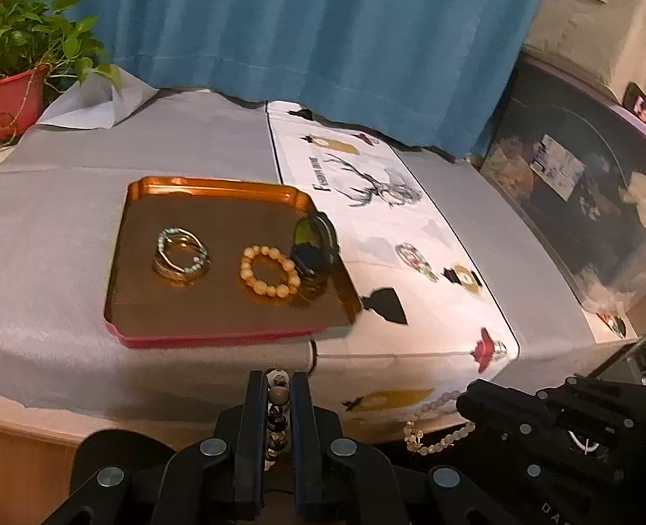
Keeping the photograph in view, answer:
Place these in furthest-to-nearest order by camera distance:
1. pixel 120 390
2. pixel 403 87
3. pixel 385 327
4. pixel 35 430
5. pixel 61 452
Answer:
pixel 403 87
pixel 61 452
pixel 35 430
pixel 385 327
pixel 120 390

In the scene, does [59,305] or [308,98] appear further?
[308,98]

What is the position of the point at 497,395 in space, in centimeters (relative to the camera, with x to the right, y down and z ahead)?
(10.4, 7.3, 16.5)

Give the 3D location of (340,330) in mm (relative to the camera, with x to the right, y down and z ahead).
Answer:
(18, 68, 333)

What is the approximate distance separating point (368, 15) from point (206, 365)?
0.744m

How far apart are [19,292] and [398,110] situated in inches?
32.79

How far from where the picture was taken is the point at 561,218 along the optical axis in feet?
2.226

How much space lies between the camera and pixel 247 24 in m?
0.600

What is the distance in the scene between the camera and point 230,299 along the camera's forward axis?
32.0 cm

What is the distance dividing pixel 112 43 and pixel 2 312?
0.623 m

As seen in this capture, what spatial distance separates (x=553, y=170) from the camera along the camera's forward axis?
0.691 metres

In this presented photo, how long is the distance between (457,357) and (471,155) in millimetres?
840

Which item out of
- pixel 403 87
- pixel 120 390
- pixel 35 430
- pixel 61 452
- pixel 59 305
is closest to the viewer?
pixel 59 305

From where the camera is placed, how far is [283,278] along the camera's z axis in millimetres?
361

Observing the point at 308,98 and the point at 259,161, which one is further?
the point at 308,98

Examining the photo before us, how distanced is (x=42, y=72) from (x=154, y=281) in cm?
49.6

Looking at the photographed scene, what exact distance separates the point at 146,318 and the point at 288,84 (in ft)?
2.250

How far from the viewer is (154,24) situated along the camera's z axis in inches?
20.90

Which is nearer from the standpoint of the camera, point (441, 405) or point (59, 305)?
point (59, 305)

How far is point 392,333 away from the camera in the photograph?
1.169 feet

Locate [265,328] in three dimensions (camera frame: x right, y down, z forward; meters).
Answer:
(-0.054, 0.062, 0.309)

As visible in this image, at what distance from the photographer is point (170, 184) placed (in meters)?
0.413

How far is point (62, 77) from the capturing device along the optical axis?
43.7 cm
